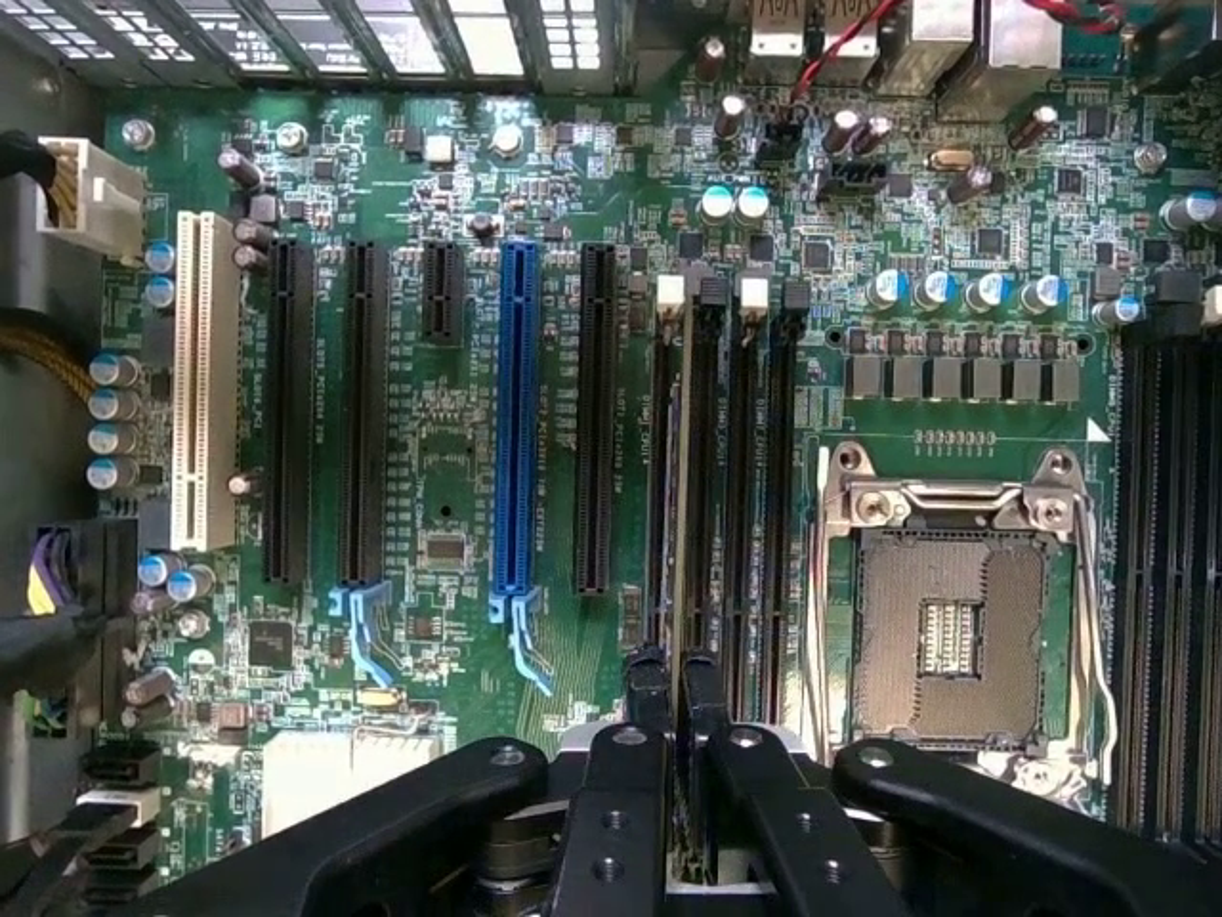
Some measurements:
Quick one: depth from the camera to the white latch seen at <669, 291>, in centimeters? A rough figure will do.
Looks like 18 cm.
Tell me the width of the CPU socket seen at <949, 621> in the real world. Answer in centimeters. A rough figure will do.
About 5 cm, judging by the image.
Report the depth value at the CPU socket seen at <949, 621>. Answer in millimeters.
Roughly 199 mm.
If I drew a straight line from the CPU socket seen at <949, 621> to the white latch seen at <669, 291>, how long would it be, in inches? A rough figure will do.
Roughly 5 in in a straight line.
